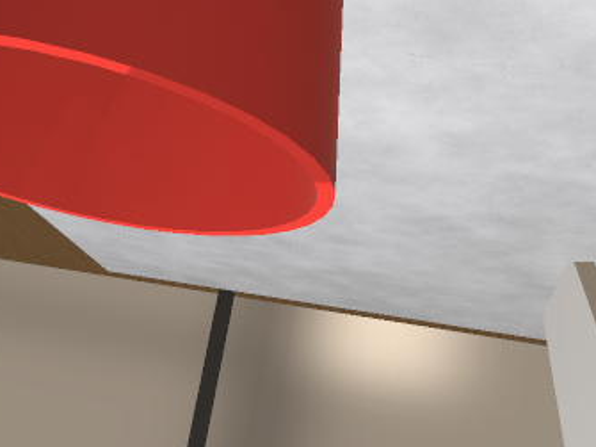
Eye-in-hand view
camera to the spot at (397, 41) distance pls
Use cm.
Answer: Roughly 32 cm
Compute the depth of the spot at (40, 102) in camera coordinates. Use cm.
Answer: Roughly 18 cm
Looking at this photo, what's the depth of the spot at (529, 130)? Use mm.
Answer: Roughly 381 mm
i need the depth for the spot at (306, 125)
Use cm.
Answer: Roughly 12 cm
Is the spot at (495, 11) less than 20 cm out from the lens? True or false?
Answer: False
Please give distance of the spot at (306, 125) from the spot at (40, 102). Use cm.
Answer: Roughly 8 cm
